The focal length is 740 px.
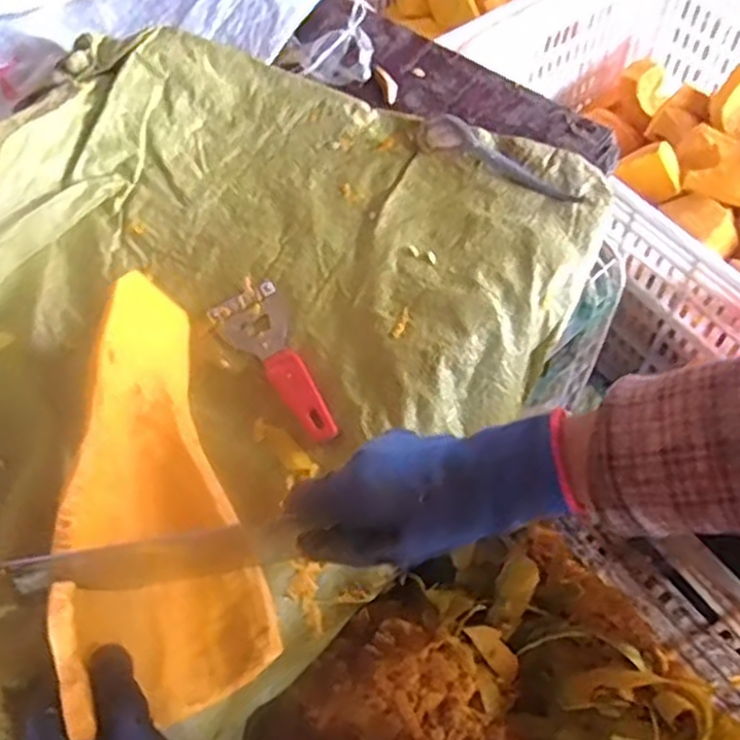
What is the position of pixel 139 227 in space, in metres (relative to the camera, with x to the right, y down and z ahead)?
(-0.202, -0.124, 0.659)

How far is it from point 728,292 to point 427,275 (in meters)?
0.316

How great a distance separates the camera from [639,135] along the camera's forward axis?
1.051 metres

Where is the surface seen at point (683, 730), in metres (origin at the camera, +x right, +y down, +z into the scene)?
(0.284, 0.327, 0.657)

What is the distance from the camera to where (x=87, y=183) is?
0.658m

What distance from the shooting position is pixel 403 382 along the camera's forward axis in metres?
0.579

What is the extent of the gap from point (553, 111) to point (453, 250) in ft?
0.623

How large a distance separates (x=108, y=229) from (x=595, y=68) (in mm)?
787

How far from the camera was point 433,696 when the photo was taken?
65.9 centimetres

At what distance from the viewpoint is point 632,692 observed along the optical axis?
67.4 centimetres

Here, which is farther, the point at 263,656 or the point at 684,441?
the point at 263,656

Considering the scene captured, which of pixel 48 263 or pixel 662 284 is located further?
pixel 662 284

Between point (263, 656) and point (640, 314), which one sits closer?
point (263, 656)

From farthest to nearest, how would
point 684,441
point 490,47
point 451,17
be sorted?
point 451,17 > point 490,47 > point 684,441

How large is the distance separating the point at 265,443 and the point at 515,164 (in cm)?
34.4

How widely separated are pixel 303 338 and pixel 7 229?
25.4 centimetres

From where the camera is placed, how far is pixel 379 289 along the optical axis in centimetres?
62.8

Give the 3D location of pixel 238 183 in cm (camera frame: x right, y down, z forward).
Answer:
(-12.1, -17.0, 69.3)

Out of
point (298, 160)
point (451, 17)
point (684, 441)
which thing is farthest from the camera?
point (451, 17)

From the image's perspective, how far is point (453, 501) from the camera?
426 millimetres

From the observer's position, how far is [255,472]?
54.7 cm

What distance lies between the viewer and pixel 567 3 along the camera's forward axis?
1.046 metres

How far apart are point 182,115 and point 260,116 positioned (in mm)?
72
